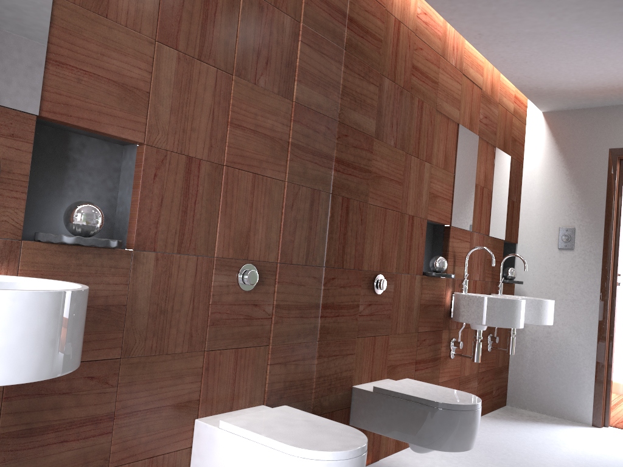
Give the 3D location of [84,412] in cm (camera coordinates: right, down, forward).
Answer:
(-63, 50, 149)

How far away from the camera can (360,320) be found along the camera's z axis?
2170 mm

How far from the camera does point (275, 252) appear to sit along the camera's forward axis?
2072 mm

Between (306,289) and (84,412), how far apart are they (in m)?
0.98

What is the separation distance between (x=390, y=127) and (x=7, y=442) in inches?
65.2

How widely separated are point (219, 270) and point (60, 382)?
0.61 metres

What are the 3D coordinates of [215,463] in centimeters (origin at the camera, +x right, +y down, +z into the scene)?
(-31, 73, 172)

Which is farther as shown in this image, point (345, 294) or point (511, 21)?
point (345, 294)

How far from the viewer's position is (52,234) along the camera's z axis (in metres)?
1.36

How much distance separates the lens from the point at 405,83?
2.15 meters

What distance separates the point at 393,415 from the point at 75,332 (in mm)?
1326

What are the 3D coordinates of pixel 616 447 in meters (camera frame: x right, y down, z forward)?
(0.89, 0.63, 1.58)

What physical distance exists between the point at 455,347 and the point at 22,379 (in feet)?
4.61

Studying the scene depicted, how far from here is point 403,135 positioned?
2.13m

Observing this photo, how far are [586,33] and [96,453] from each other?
1.98 metres

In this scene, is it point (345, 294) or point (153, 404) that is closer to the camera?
point (153, 404)

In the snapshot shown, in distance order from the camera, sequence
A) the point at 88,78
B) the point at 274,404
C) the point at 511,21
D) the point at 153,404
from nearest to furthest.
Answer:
1. the point at 88,78
2. the point at 153,404
3. the point at 511,21
4. the point at 274,404

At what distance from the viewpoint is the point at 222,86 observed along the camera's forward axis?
6.04 ft

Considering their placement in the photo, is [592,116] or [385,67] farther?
[385,67]

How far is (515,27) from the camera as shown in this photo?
190 centimetres

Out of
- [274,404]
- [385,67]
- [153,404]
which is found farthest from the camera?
[385,67]

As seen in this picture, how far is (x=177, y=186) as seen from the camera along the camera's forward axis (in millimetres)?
1711

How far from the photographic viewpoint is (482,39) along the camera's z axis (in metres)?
1.97
